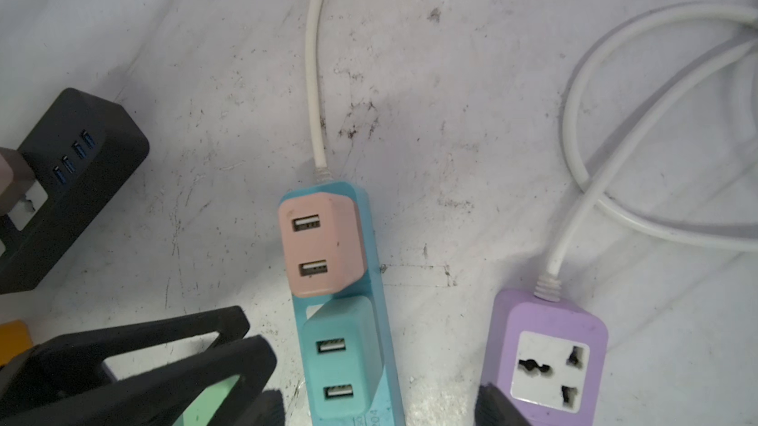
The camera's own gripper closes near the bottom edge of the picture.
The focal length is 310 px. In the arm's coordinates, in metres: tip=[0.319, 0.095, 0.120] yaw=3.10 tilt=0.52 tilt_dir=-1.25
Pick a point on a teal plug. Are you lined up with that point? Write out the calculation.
Teal plug: at (341, 352)
Where the gripper would land: (404, 313)
Error right in the picture: about -0.019 m
Error up in the picture: about 0.002 m
Picture right, in the arm's axes = (cos(yaw), sin(yaw)) = (cos(3.10), sin(3.10)) = (-0.999, 0.042)
Picture up, in the arm's axes = (-sin(yaw), cos(yaw)) = (-0.042, -0.999)
Move = error right * picture right + error up * picture up = -0.019 * (-0.999, 0.042) + 0.002 * (-0.042, -0.999) = (0.019, -0.003) m
Target = tip + move = (0.319, 0.095) + (0.019, -0.003) = (0.338, 0.092) m
Length of the move = sqrt(0.019^2 + (-0.003)^2) = 0.019 m
Lined up (within 0.02 m)? 0.019 < 0.02, so yes
